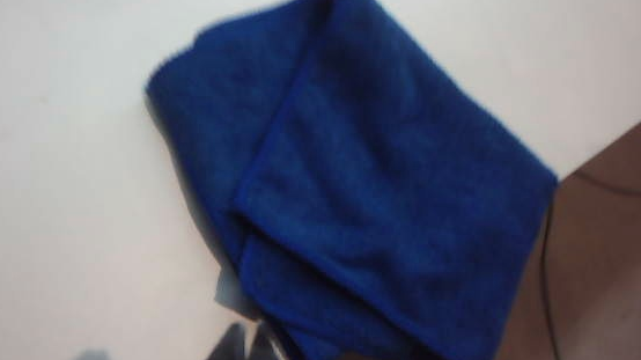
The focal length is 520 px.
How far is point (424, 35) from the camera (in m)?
0.310
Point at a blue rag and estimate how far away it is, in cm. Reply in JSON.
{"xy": [375, 207], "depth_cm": 23.9}
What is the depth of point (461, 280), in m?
0.240
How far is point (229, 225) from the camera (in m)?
0.210
